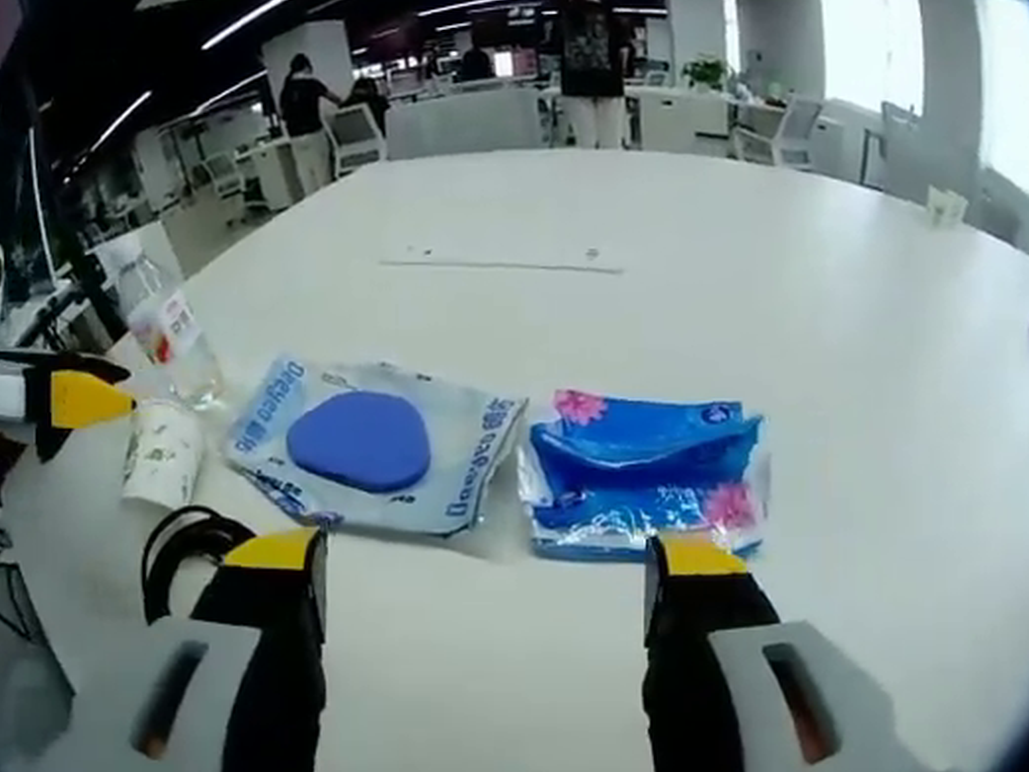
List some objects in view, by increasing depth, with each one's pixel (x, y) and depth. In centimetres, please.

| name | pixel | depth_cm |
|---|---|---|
| white blue plastic packet | [599, 476] | 21.1 |
| black coiled cable | [212, 536] | 21.7 |
| white paper cup | [164, 455] | 22.0 |
| white blue plastic packet | [471, 429] | 25.9 |
| blue oval sponge | [372, 443] | 26.2 |
| clear plastic bottle | [155, 307] | 26.8 |
| office chair | [789, 145] | 180.0 |
| green potted plant | [706, 72] | 232.8 |
| office chair | [356, 141] | 265.5 |
| office chair | [228, 180] | 386.5 |

